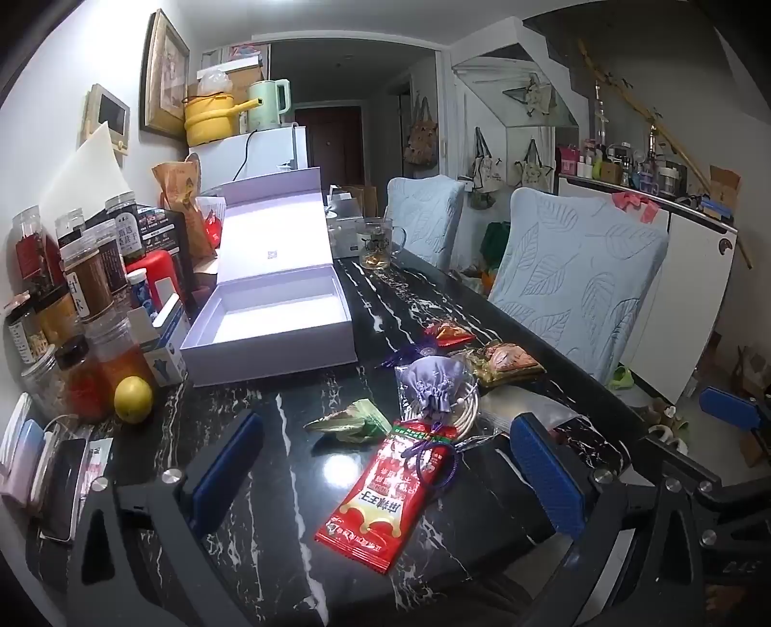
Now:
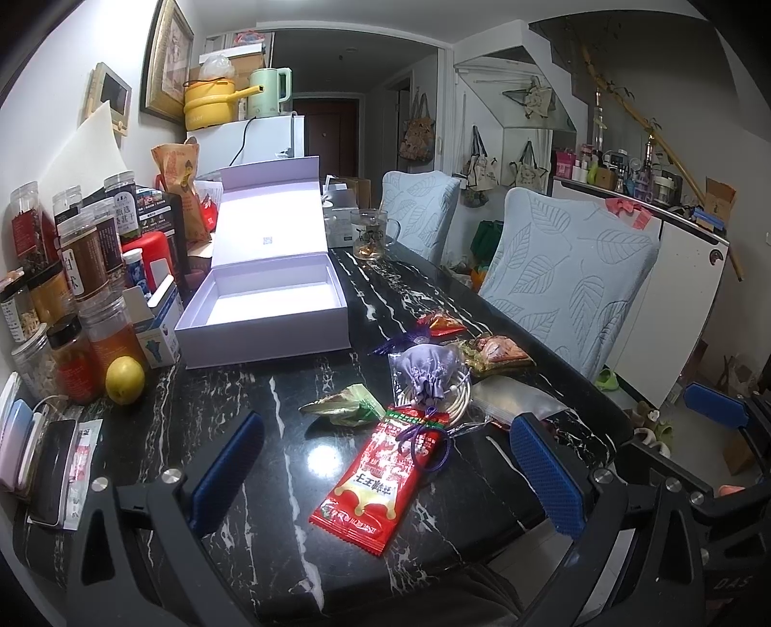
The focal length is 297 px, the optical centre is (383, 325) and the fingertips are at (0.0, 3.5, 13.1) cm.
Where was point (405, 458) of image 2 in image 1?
[411, 474]
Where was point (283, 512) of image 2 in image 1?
[289, 530]
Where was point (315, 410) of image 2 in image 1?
[321, 427]
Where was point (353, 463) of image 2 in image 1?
[359, 480]
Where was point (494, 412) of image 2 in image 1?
[502, 424]
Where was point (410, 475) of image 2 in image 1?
[417, 492]
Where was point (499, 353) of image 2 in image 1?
[508, 362]
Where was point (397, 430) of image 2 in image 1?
[403, 447]
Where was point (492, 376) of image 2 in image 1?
[501, 386]
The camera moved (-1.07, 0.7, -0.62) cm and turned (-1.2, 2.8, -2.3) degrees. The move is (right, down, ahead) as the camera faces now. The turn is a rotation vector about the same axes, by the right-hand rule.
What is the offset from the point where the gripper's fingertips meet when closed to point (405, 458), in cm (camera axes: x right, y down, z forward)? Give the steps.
Same point in image 1: (411, 474)
Lens distortion: small
With the camera's turn undone = (411, 474) rotated by (1.2, -2.8, 2.3) degrees = (390, 467)
Disparity in x = 390 - 405 = -15 px
Pixels from centre = 390 - 383 = 7 px
Depth = (focal length * move right - pixels from centre * move ahead) / disparity = (297 * (-1.07) - 7 * (-0.62)) / (-15) = (-317.79 - (-4.34)) / (-15) = -313.45 / (-15) = 20.9 cm
Right of the camera: about 1.7 cm
Down from the camera: about 10.1 cm
From the fingertips = (right, down, depth) - fingertips = (1.7, 10.1, 20.9) - (0.0, 3.5, 13.1) = (1.7, 6.6, 7.8) cm
Between the fingers? no
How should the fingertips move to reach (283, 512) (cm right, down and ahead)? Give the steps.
Same point in image 1: (289, 530)
Lens distortion: too large to triangulate
Estimated depth: about 18.4 cm
Right of the camera: about -7.6 cm
Down from the camera: about 14.3 cm
From the fingertips = (right, down, depth) - fingertips = (-7.6, 14.3, 18.4) - (0.0, 3.5, 13.1) = (-7.6, 10.8, 5.3) cm
Between the fingers? no
